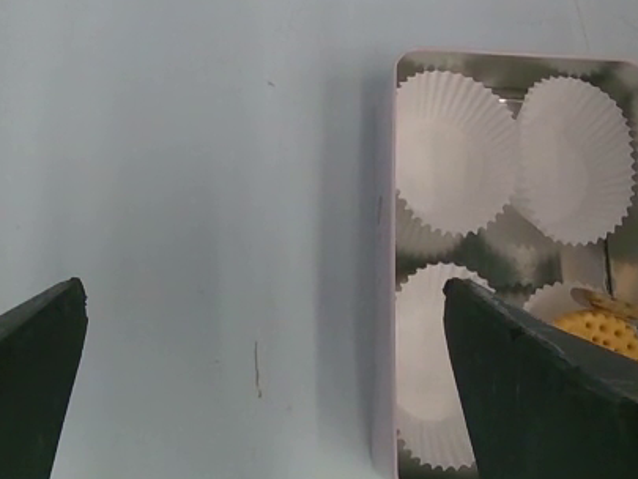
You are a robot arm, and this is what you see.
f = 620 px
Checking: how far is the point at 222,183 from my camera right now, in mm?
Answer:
about 304mm
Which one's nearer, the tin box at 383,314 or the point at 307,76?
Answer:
the tin box at 383,314
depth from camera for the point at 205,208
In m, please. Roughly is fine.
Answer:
about 0.30m
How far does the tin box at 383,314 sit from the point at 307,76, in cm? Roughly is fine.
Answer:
about 13cm
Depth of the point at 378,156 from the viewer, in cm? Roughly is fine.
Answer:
about 30cm
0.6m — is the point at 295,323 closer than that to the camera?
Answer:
yes
